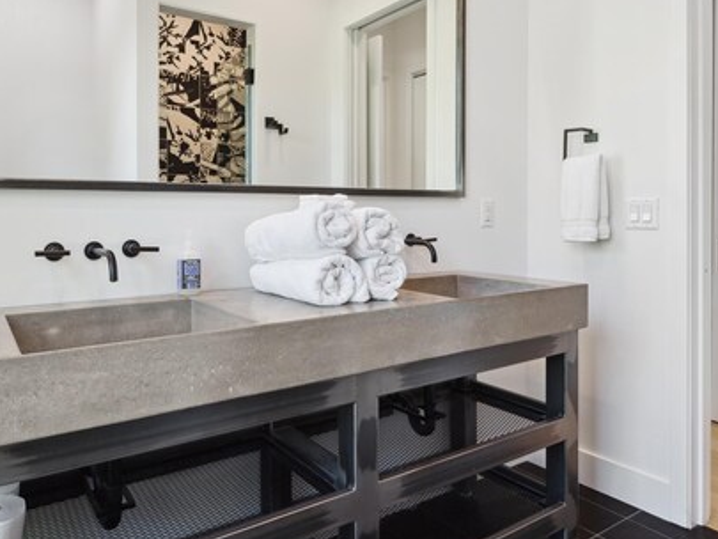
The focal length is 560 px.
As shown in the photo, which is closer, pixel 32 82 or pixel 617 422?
pixel 32 82

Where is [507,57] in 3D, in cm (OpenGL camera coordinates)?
(64, 92, -247)

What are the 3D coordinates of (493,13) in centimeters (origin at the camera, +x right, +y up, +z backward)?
(57, 110, -241)

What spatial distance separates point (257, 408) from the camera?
118cm

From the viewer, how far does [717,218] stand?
3091mm

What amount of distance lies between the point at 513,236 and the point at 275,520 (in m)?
1.73

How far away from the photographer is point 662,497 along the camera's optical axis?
2174 millimetres

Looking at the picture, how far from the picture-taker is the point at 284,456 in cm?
159

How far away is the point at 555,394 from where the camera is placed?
74.4 inches

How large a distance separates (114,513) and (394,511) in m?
1.10

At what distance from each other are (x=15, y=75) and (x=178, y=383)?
3.19 ft

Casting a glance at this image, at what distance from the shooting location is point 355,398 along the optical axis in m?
1.33

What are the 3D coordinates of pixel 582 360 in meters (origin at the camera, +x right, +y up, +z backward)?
(0.92, -0.38, -2.43)

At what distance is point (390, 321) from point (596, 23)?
169 cm

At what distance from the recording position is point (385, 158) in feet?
6.99

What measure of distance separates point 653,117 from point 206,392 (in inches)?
75.1

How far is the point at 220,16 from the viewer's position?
1.71 metres

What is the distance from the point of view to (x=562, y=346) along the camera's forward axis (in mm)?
1851

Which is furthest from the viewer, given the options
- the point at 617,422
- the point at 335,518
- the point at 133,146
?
the point at 617,422

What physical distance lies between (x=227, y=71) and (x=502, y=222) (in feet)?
4.47

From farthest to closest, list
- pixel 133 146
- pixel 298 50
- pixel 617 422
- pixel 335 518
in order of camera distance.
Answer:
pixel 617 422, pixel 298 50, pixel 133 146, pixel 335 518

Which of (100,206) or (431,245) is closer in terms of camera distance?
(100,206)

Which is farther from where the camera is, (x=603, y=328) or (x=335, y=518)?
(x=603, y=328)
